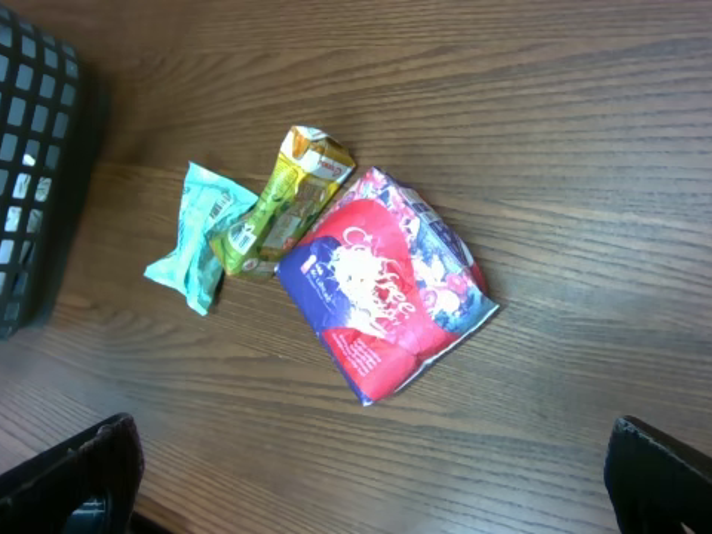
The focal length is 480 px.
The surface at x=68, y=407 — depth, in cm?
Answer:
57.5 cm
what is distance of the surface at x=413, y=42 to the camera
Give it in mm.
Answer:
399 mm
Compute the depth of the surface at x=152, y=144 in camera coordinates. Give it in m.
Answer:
0.537 m
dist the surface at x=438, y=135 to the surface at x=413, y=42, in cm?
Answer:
8.6 cm
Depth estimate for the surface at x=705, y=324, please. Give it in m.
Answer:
0.295 m
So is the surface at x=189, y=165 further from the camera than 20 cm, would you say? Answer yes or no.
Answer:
Yes
